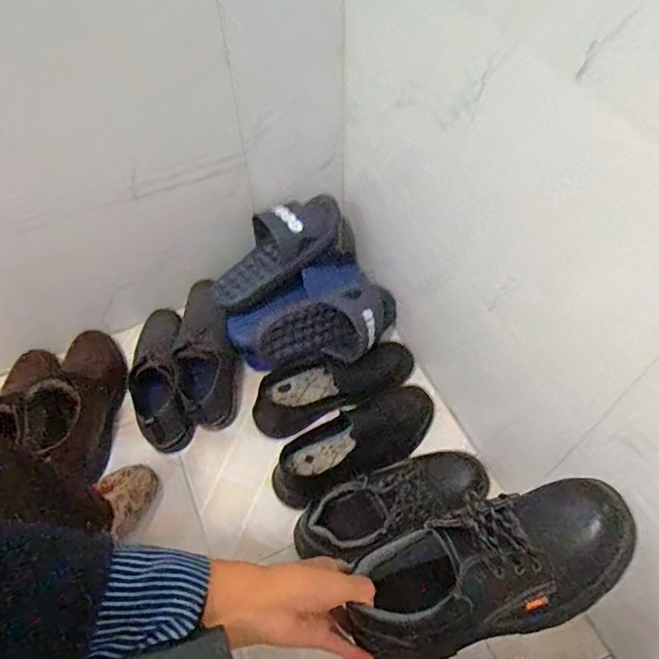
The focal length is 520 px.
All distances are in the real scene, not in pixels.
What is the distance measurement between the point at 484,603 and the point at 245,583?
0.214 m

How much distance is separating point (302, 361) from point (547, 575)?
19.52 inches

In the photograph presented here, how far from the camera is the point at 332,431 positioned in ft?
2.670

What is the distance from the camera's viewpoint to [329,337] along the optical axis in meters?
0.849

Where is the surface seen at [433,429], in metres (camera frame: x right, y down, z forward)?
(0.168, 0.161, 0.838)

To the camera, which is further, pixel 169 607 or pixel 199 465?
pixel 199 465

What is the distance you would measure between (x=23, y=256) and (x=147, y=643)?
69.1cm

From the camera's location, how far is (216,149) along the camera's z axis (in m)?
0.798

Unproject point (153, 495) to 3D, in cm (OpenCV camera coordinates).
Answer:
(-26.2, 24.8, 77.9)

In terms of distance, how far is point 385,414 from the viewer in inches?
33.00

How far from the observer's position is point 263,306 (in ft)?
2.749

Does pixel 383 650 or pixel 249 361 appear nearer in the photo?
pixel 383 650

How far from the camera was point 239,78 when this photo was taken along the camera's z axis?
0.727 m

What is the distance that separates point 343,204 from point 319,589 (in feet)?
2.124

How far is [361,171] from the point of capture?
32.63 inches

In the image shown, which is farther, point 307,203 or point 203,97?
point 307,203

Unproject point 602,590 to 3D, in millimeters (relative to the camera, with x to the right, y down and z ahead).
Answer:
(250, 239, 477)

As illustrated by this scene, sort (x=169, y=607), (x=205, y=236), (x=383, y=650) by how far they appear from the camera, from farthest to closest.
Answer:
(x=205, y=236) > (x=383, y=650) > (x=169, y=607)

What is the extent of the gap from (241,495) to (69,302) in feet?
1.503

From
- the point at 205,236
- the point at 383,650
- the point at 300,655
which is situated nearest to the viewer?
the point at 383,650

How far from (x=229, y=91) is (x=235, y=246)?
0.914 ft

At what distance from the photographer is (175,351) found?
837 millimetres

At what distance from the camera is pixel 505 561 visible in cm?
45.5
